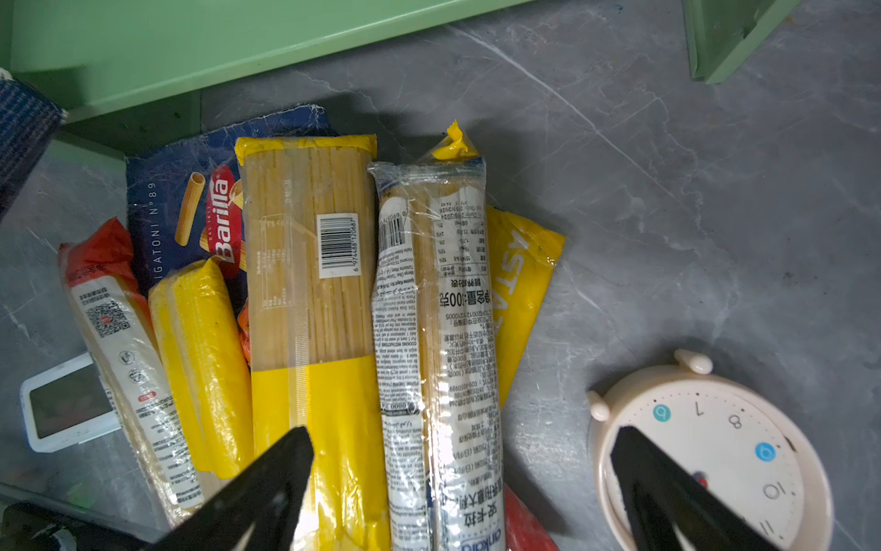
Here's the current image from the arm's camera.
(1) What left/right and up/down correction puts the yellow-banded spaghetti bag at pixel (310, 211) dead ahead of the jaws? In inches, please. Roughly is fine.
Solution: Left by 4 inches, then up by 1 inch
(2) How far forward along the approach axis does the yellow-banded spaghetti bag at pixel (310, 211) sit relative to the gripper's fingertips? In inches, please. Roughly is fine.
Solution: Around 5 inches
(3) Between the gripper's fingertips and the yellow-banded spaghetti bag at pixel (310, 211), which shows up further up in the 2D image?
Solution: The yellow-banded spaghetti bag at pixel (310, 211)
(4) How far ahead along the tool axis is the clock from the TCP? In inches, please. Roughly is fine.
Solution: Around 3 inches
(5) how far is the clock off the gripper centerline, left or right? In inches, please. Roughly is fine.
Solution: Right by 6 inches
